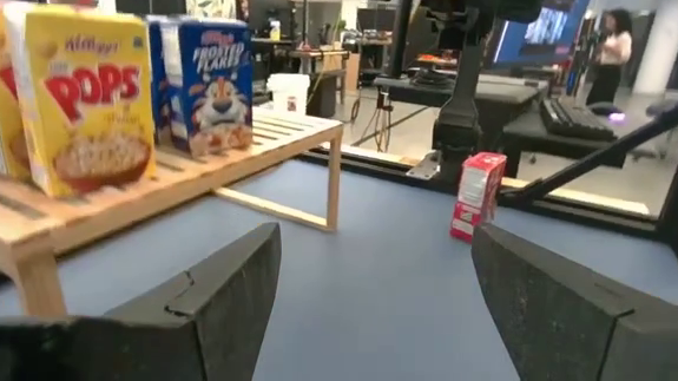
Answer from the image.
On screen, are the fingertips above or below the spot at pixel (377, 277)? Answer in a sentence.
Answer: In the photo, the fingertips are above the spot at pixel (377, 277).
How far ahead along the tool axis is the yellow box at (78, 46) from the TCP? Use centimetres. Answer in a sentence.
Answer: The along-axis distance from the fingertips to the yellow box at (78, 46) works out to 16.0 cm.
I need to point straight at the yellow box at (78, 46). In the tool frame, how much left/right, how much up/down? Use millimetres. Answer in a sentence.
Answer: To center the yellow box at (78, 46) on the tool axis, the gripper moves 181 mm left and 48 mm up.
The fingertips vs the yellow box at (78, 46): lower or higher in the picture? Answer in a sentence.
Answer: The fingertips are lower in the picture.
